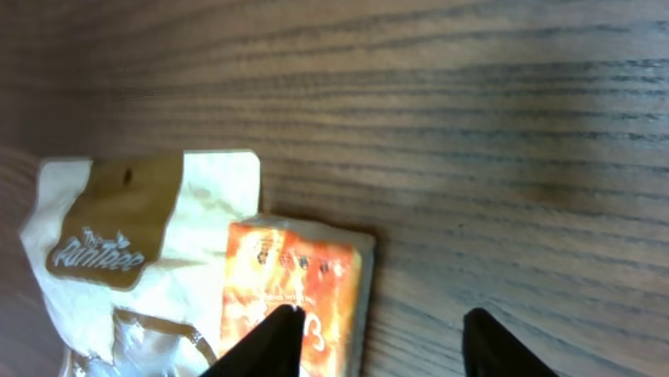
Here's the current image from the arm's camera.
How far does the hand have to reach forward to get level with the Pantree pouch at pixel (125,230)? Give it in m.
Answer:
0.083 m
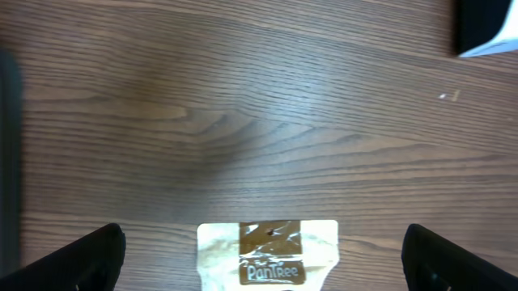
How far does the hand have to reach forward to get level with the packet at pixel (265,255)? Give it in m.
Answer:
0.130 m
